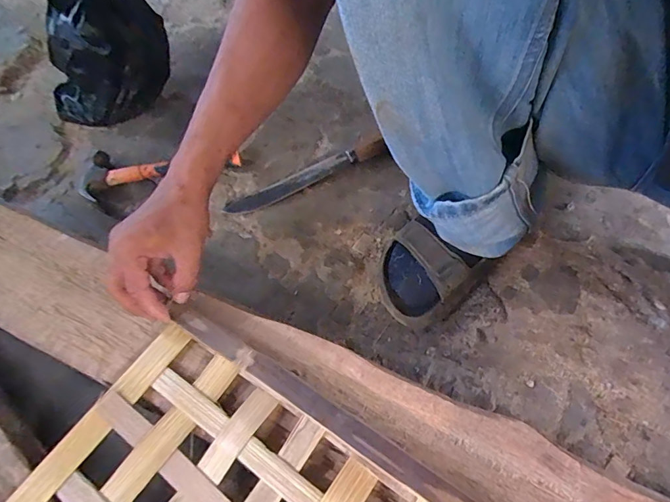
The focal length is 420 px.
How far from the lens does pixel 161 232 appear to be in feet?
1.231

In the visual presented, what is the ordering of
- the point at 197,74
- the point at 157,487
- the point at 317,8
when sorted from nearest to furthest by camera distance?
the point at 157,487
the point at 317,8
the point at 197,74

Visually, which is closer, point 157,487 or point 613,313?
point 157,487

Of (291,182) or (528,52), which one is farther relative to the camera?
(291,182)

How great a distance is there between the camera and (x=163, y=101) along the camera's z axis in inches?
28.91

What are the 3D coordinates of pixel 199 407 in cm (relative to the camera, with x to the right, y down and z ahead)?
(-11.6, 13.7, 37.4)

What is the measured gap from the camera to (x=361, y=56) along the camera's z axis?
0.211m

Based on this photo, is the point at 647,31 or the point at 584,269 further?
the point at 584,269

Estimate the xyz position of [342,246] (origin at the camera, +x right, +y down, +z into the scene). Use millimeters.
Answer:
(11, -5, 528)

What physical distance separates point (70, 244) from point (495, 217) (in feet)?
1.511

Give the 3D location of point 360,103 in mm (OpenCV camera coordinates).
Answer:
(44, -233, 663)

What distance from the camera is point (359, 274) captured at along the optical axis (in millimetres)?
503

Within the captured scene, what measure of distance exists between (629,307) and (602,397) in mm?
113

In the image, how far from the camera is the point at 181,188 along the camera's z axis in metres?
0.394

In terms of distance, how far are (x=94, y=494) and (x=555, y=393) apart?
0.417 metres

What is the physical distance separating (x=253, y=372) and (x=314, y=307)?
12.5 centimetres

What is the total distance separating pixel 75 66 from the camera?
2.083ft

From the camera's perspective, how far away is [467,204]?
325mm

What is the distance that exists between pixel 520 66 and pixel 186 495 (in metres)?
0.393

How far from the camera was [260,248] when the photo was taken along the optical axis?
0.537 meters

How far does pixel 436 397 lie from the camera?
1.143ft

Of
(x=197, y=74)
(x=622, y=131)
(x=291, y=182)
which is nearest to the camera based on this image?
(x=622, y=131)

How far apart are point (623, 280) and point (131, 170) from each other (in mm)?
657
